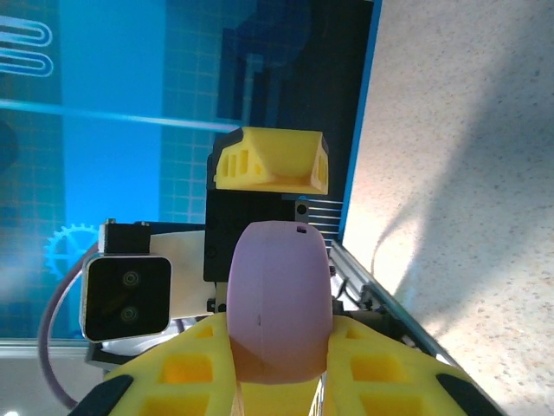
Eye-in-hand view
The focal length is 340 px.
How far apart are the case @ (279, 303) and the spot at (498, 244) in real space, point to point (centimetres)? approx. 32.4 centimetres
Compute the depth difference, the spot at (97, 42) minus the case @ (279, 303). I need it in centimetres. approx. 56.6 centimetres
Measure how far the spot at (421, 106) and the spot at (390, 114) are from each other. I need it in centimetres. approx. 9.2 centimetres
Can you see whether the spot at (498, 244) or the spot at (390, 114) is farther from the camera? the spot at (390, 114)
How far into the scene is the spot at (119, 31), counting from the camera (centimetres)? approx. 64.5 centimetres
What's the camera depth reading for the spot at (163, 197) (centimetres)? approx. 73.1 centimetres
